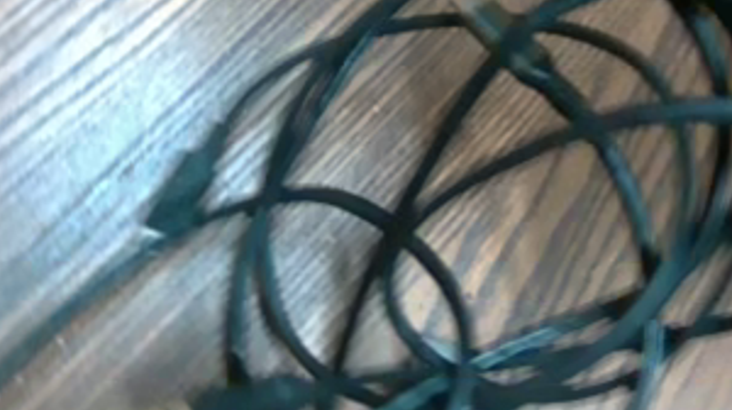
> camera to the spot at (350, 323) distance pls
233 millimetres
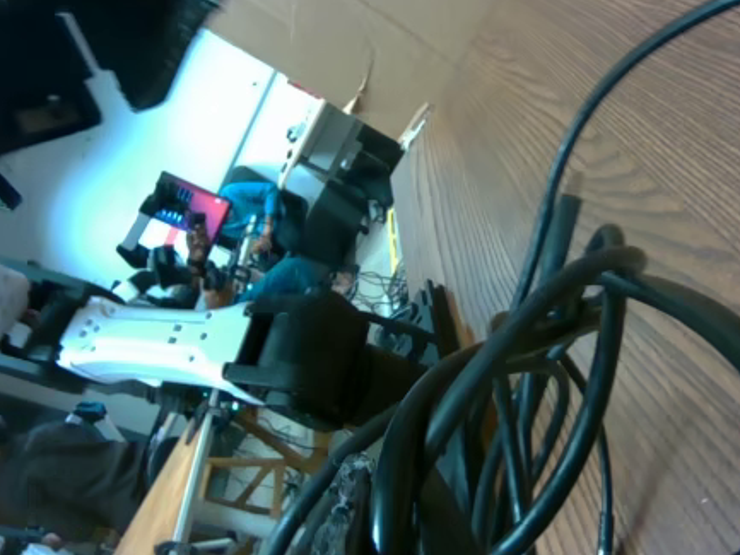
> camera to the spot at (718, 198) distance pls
284 millimetres
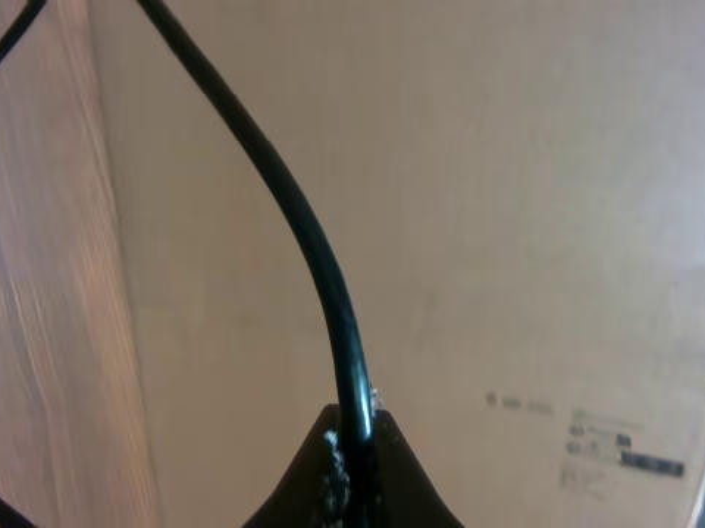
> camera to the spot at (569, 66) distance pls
453 millimetres
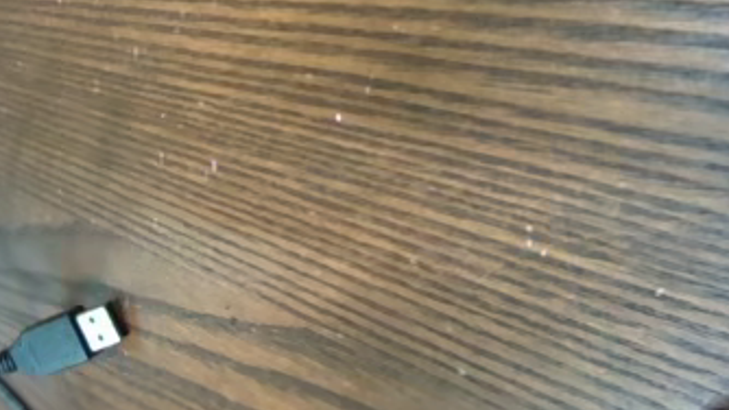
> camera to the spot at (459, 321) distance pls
122 millimetres
